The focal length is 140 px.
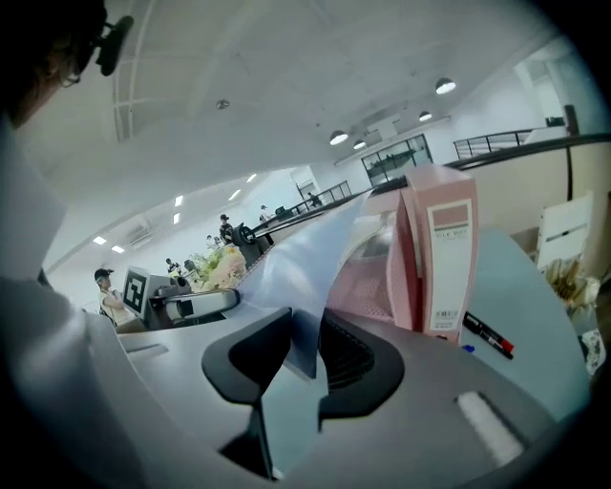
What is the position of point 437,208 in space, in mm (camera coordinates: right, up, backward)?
(119, 28, -103)

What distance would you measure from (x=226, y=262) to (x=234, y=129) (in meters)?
3.295

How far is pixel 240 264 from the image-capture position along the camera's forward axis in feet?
1.275

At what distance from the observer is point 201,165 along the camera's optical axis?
2155mm

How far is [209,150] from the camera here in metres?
2.158

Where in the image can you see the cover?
[305, 277]

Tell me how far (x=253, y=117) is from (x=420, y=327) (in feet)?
12.751

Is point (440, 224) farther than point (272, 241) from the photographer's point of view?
No

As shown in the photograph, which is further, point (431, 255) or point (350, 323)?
point (431, 255)

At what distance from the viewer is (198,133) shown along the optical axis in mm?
1875

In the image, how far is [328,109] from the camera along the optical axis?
10.758 ft

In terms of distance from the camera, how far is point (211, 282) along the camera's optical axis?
0.344 metres

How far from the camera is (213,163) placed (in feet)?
7.605

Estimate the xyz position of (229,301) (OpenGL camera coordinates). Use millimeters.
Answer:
(-106, -85, -176)

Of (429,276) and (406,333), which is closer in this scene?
(406,333)

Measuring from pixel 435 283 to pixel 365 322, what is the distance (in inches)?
4.92

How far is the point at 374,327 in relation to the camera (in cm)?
7.3
